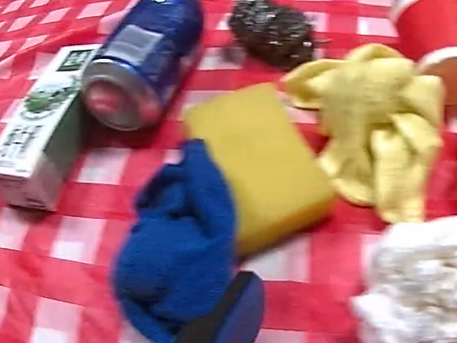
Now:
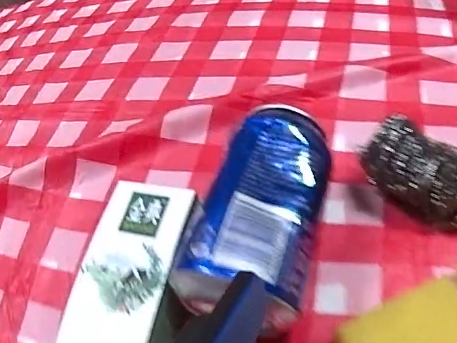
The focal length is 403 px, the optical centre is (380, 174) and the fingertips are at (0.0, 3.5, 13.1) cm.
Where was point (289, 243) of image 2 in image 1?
[155, 48]
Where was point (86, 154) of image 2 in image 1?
[44, 48]
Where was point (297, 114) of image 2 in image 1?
out of view
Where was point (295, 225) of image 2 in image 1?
[161, 40]
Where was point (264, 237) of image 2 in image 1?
[137, 44]
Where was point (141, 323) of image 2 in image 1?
[56, 114]
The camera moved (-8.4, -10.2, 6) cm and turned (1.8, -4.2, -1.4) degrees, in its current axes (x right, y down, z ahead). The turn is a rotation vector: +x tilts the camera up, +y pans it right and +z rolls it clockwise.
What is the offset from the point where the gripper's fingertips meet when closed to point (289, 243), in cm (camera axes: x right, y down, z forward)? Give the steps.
In image 1: (155, 48)
Lens distortion: too large to triangulate
Estimated depth ~ 16.3 cm
Right of the camera = (x - centre x) * depth / focal length = (289 - 380) * 16.3 / 403 = -3.7 cm
Down from the camera = (y - centre y) * depth / focal length = (243 - 174) * 16.3 / 403 = 2.8 cm
Offset = (right, down, depth) - fingertips = (-3.7, 2.8, 16.3) - (0.0, 3.5, 13.1) = (-3.7, -0.7, 3.2) cm
Would the fingertips close on that exact spot? no
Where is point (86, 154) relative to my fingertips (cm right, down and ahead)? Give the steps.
In image 1: (44, 48)
Lens distortion: too large to triangulate
Estimated depth ~ 23.0 cm
Right of the camera ~ -20.8 cm
Down from the camera ~ -1.5 cm
Offset = (right, down, depth) - fingertips = (-20.8, -1.5, 23.0) - (0.0, 3.5, 13.1) = (-20.8, -5.0, 9.9) cm
Would the fingertips close on that exact spot? no
